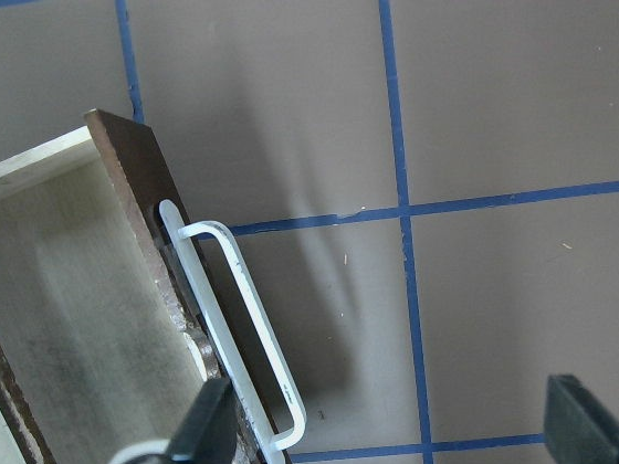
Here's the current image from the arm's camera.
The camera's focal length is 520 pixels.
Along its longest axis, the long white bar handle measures 17 centimeters.
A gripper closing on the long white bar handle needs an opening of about 4 centimeters.
